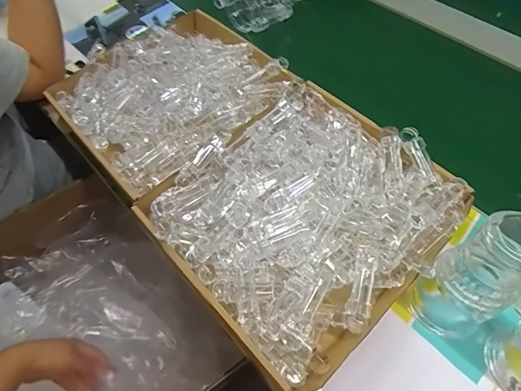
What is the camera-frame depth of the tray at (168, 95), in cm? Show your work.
Edge pixels: (92, 159), (260, 49)
Real size across the line of sight: about 30.5 cm
Size in pixels = sqrt((260 - 92)^2 + (159 - 49)^2) = 201 px
Focal length: about 390 px
Depth = focal length * real size / size in pixels = 390 * 30.5 / 201 = 59.2 cm
